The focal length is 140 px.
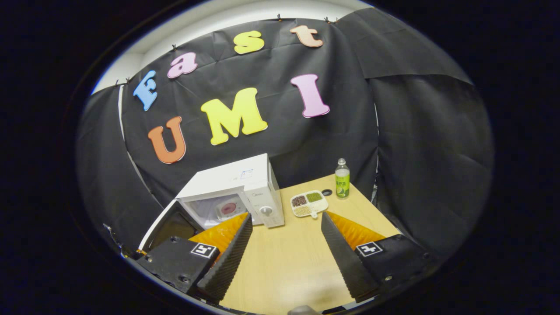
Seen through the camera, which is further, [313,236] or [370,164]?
[370,164]

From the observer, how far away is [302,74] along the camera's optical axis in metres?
0.635

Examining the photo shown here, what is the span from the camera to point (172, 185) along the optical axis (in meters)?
0.764

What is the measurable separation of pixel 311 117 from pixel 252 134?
35.2cm

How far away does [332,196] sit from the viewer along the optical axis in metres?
0.597

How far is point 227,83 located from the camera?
0.632 metres

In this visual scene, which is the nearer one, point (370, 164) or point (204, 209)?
point (204, 209)

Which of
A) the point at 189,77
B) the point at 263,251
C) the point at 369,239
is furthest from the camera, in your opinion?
the point at 189,77

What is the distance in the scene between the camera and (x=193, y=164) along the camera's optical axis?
2.453ft

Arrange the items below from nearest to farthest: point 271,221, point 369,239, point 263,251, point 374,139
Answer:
point 369,239
point 263,251
point 271,221
point 374,139

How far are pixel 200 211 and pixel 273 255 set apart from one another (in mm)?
387

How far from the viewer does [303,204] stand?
584 mm

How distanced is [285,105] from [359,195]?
64.0 centimetres

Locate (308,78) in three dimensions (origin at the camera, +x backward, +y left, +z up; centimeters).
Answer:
(-64.2, -14.6, 52.1)

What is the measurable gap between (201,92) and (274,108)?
0.459m

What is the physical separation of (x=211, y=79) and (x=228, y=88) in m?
0.132

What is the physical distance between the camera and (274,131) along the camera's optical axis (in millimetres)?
762

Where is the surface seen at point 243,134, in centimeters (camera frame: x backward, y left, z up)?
(-75.6, 22.5, 17.1)

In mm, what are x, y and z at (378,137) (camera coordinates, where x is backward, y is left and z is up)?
(-779, -658, 182)

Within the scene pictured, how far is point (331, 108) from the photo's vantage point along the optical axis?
718mm

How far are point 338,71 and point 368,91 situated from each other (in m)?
0.236

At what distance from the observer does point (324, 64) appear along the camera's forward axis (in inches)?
23.34

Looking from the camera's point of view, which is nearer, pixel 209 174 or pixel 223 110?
pixel 209 174
